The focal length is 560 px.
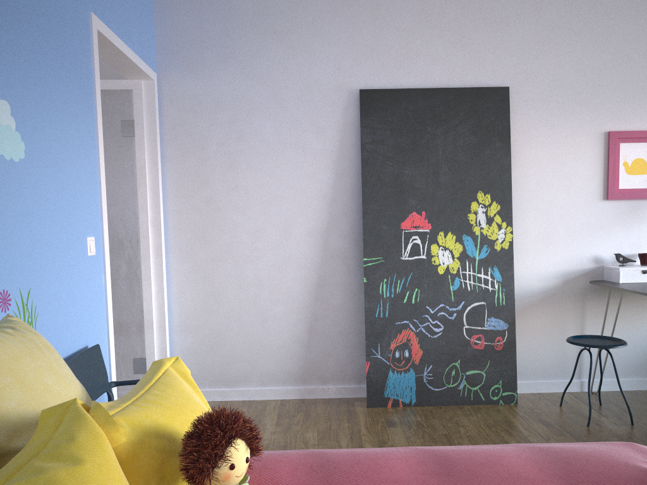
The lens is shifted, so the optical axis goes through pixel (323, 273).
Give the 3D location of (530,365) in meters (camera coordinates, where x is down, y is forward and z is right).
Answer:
(0.62, 3.76, 1.39)

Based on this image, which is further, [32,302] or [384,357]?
[384,357]

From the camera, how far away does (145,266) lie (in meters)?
3.54

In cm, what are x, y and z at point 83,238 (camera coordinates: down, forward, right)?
(-15, 237, -102)

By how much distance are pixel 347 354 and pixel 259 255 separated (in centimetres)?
88

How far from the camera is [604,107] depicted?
142 inches

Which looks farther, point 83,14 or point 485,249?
point 485,249

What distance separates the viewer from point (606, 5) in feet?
11.7

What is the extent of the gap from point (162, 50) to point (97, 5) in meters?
0.97

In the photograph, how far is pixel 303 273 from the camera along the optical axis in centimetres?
368

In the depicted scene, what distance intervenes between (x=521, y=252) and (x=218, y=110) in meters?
2.18

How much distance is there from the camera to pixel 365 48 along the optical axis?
3.57m

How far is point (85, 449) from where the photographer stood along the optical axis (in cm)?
96

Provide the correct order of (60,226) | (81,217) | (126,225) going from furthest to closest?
(126,225), (81,217), (60,226)

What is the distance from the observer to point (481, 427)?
316 centimetres

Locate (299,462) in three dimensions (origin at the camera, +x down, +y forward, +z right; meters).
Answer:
(0.56, 1.65, -0.07)

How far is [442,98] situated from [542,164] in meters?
0.79

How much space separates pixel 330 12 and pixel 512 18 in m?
1.16

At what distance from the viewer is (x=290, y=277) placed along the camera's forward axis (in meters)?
3.68

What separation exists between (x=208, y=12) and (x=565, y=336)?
313 cm

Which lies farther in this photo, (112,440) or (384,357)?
(384,357)

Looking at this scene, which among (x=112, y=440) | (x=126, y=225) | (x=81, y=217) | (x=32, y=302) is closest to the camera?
(x=112, y=440)

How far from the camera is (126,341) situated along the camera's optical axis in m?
3.58
